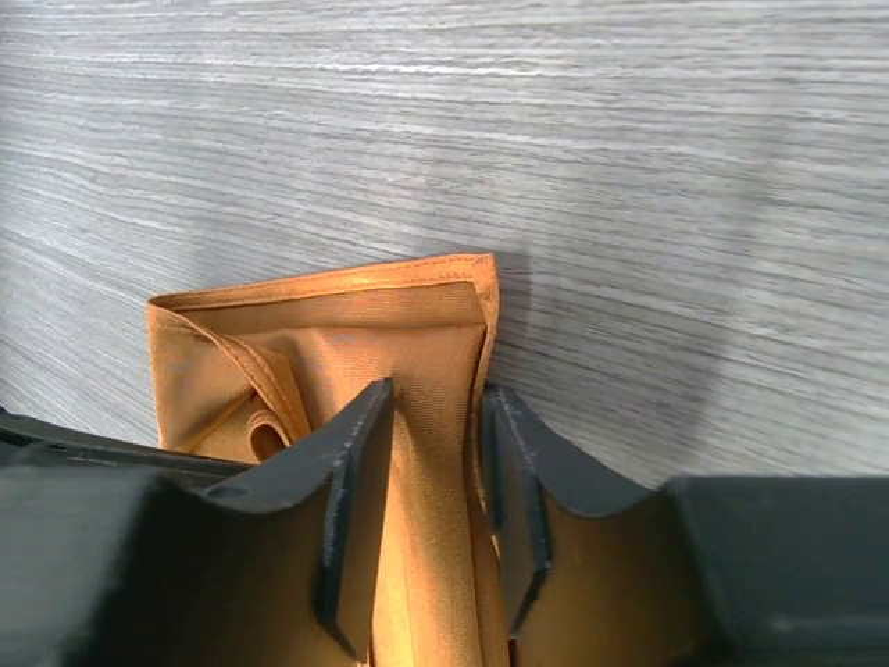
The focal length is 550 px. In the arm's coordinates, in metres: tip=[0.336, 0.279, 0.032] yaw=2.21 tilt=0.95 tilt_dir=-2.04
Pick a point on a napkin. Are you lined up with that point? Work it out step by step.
Napkin: at (334, 313)
Where the gripper would land if lowered straight down: (436, 398)
Offset right in the image ~ -0.046 m
Offset up in the image ~ 0.022 m
Image right, in the arm's axes = (cos(yaw), sin(yaw)) = (cos(2.21), sin(2.21)) = (-0.597, 0.803)
Image up, in the arm's axes = (-sin(yaw), cos(yaw)) = (-0.803, -0.597)
Move = offset right * image right + offset up * image up = -0.046 * (-0.597, 0.803) + 0.022 * (-0.803, -0.597) = (0.010, -0.050) m
Target = tip + move = (0.336, 0.279) + (0.010, -0.050) = (0.346, 0.229) m
Distance to move = sqrt(0.010**2 + (-0.050)**2) = 0.051 m
Lined up (within 0.02 m)? 0.051 >= 0.02, so no
